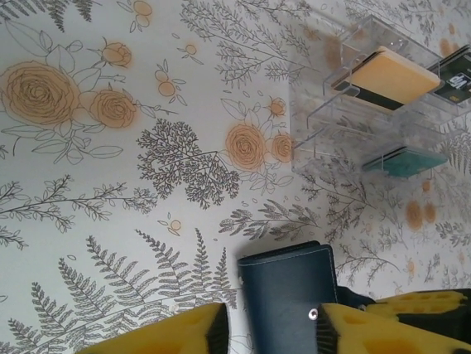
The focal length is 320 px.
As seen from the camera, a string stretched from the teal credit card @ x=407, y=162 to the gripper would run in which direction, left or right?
Left.
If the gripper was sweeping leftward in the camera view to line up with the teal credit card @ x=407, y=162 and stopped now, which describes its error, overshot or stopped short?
Overshot.
